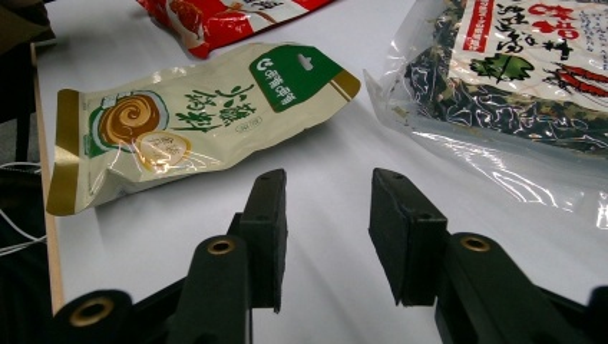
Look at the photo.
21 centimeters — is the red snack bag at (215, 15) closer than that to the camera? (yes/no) no
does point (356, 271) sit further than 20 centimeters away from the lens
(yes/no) no
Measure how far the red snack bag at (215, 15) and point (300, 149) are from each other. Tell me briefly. A string stretched from the red snack bag at (215, 15) to point (300, 149) would measure 16.3 centimeters.
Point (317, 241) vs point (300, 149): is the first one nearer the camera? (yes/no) yes
